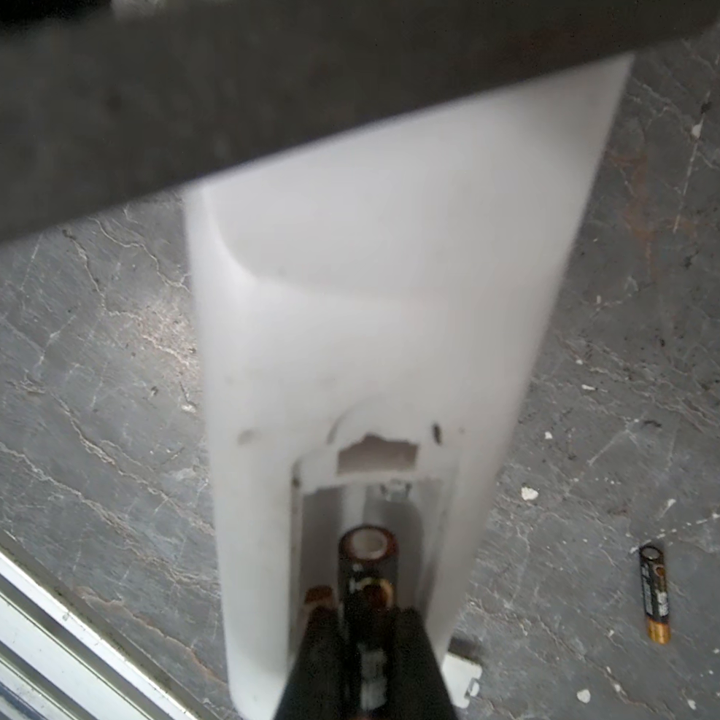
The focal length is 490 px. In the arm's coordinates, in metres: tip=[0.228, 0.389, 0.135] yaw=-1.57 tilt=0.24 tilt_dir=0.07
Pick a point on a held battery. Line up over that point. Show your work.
Held battery: pixel (367, 596)
Going straight down, the gripper lands at: (371, 407)
Error right in the picture ≈ 0.000 m
Error up in the picture ≈ 0.015 m (as if seen from straight overhead; perspective puts the point's pixel below the landing spot)
Picture right, in the arm's axes = (cos(yaw), sin(yaw)) = (cos(-1.57), sin(-1.57)) = (0.001, -1.000)
Picture up, in the arm's axes = (-sin(yaw), cos(yaw)) = (1.000, 0.001)
Move = error right × picture right + error up × picture up = 0.000 × (0.001, -1.000) + 0.015 × (1.000, 0.001) = (0.015, 0.000) m
New position = tip + move = (0.228, 0.389) + (0.015, 0.000) = (0.243, 0.389) m
Distance to move = √(0.015² + 0.000²) = 0.015 m
Already lined up (within 0.02 m)? 0.015 < 0.02, so yes
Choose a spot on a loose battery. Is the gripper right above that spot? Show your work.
Loose battery: pixel (655, 594)
Going straight down, the gripper lands at: (371, 407)
Error right in the picture ≈ 0.131 m
Error up in the picture ≈ -0.082 m
Picture right, in the arm's axes = (cos(yaw), sin(yaw)) = (cos(-1.57), sin(-1.57)) = (0.001, -1.000)
Picture up, in the arm's axes = (-sin(yaw), cos(yaw)) = (1.000, 0.001)
Move = error right × picture right + error up × picture up = 0.131 × (0.001, -1.000) + (-0.082) × (1.000, 0.001) = (-0.082, -0.131) m
New position = tip + move = (0.228, 0.389) + (-0.082, -0.131) = (0.146, 0.258) m
Distance to move = √((-0.082)² + (-0.131)²) = 0.155 m
Lined up (within 0.02 m)? 0.155 ≥ 0.02, so no
